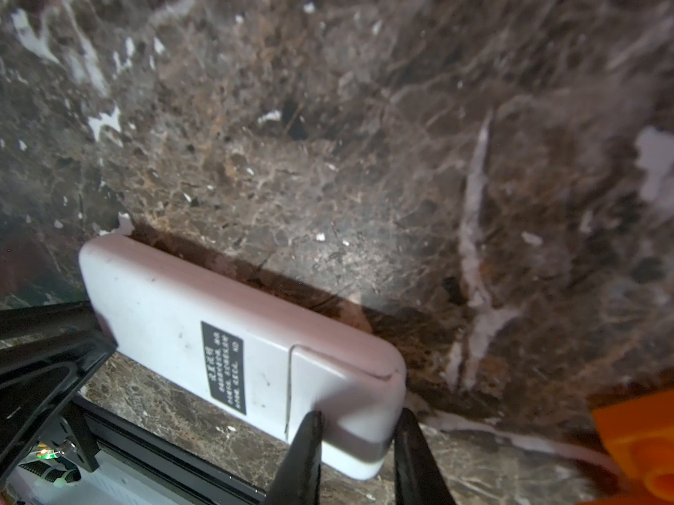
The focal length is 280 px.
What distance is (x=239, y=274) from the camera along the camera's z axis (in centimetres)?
10.8

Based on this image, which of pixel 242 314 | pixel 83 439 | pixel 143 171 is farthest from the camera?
pixel 83 439

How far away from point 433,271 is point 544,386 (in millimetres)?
43

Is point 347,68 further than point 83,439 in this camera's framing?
No

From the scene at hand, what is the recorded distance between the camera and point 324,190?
3.23 inches

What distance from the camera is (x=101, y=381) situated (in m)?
0.20

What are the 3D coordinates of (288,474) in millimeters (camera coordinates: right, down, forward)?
(-11, 47, 63)

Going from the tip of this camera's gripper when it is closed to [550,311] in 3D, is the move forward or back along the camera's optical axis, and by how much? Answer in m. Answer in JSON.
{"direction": "back", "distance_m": 0.025}

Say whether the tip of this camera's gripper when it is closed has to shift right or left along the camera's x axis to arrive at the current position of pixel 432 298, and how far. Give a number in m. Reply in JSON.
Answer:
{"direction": "right", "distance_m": 0.023}

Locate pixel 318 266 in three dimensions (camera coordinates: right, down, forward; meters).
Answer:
(-0.006, 0.005, 0.092)

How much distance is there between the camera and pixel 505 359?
0.08m

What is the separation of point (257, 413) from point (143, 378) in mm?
112

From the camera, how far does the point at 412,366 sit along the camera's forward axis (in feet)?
0.30

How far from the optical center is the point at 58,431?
24.5 centimetres

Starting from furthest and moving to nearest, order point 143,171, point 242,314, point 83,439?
point 83,439 → point 143,171 → point 242,314

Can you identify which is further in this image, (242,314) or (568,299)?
(242,314)

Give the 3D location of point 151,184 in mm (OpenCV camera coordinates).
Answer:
(-69, -23, 111)

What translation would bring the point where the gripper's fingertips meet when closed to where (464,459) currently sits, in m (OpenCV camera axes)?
(0.040, 0.014, 0.002)

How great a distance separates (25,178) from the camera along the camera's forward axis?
145mm

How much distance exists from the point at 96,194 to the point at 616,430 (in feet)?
0.63

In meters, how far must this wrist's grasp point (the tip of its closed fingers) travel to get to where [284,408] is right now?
0.02

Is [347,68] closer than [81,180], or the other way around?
[347,68]

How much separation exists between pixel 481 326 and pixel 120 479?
331mm

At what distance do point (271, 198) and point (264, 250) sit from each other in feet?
0.06

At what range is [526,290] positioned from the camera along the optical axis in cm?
6.8

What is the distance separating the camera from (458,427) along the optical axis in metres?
0.09
